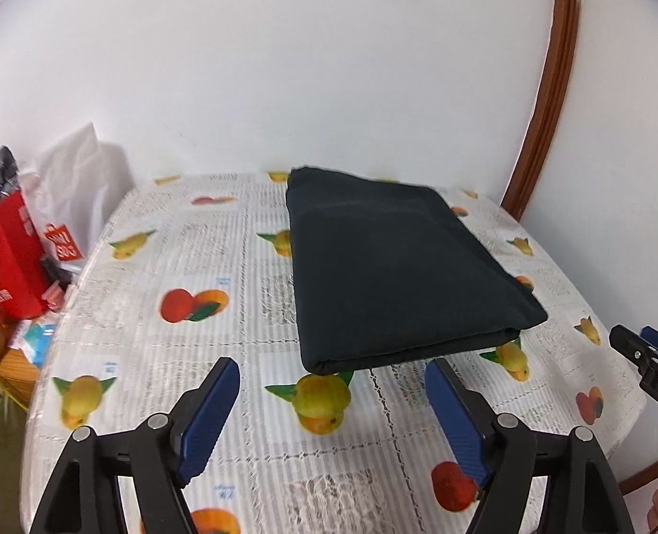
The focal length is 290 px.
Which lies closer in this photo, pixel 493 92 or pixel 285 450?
pixel 285 450

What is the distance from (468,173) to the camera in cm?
70.1

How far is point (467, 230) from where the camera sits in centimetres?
38.3

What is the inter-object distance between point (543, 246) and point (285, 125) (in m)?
0.74

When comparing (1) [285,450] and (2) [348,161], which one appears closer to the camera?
(1) [285,450]

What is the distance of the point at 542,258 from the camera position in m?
0.52

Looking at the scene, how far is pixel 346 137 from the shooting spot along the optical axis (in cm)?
59.3

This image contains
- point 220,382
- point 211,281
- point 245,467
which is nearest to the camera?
point 220,382

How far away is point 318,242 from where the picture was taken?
33.4 centimetres

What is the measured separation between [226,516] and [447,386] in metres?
0.20

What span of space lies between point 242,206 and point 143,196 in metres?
0.21

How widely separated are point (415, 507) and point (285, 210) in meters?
0.46

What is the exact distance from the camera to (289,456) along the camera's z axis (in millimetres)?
201

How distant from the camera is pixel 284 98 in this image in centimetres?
51.2

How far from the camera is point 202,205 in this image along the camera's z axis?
47.4 cm

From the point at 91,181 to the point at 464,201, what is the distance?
2.761 feet

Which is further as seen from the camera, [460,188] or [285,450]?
[460,188]

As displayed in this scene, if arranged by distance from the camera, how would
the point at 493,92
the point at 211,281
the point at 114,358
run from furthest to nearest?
the point at 493,92 → the point at 211,281 → the point at 114,358

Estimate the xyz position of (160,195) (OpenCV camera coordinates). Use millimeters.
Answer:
(-324, -142, 489)

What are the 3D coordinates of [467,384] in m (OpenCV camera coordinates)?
(0.148, 0.124, 0.272)

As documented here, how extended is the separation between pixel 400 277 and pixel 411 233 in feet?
0.26

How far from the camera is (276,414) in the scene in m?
0.23

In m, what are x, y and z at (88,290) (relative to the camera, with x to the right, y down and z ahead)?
(-0.319, 0.027, 0.293)
